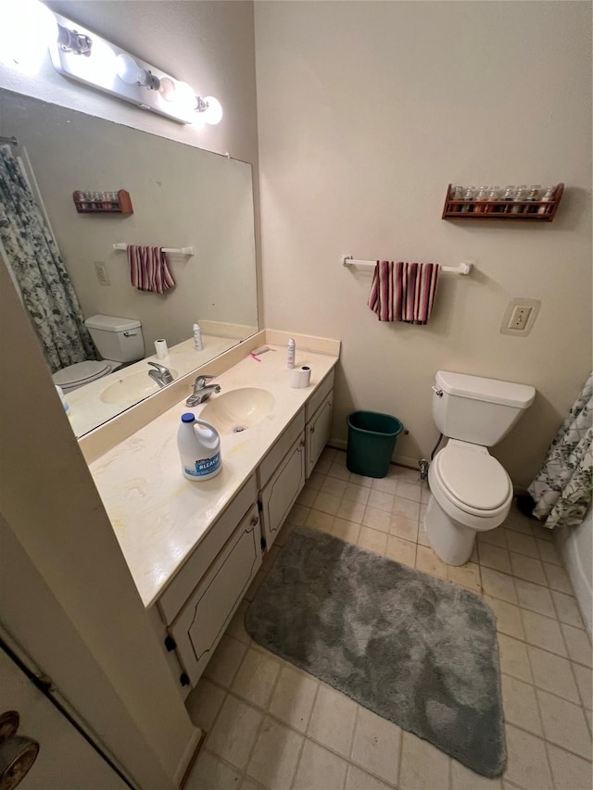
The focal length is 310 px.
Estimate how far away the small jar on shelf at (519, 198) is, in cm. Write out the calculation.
Opposite edges: (521, 186), (516, 214)
Physical size ≈ 11.5 cm
Size in pixels = √((521 − 516)² + (214 − 186)²) = 28 px
Depth = focal length × physical size / size in pixels = 310 × 11.5 / 28 = 127.3 cm
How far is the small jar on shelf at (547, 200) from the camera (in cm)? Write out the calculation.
Opposite edges: (549, 186), (543, 214)
Physical size ≈ 11.3 cm
Size in pixels = √((549 − 543)² + (214 − 186)²) = 29 px
Depth = focal length × physical size / size in pixels = 310 × 11.3 / 29 = 120.8 cm
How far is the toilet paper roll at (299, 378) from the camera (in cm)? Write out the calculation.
Opposite edges: (301, 366), (301, 388)
Physical size ≈ 10.8 cm
Size in pixels = 388 − 366 = 22 px
Depth = focal length × physical size / size in pixels = 310 × 10.8 / 22 = 152.2 cm
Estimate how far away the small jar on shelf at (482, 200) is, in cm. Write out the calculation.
Opposite edges: (484, 186), (479, 213)
Physical size ≈ 11.6 cm
Size in pixels = √((484 − 479)² + (213 − 186)²) = 27 px
Depth = focal length × physical size / size in pixels = 310 × 11.6 / 27 = 133.2 cm
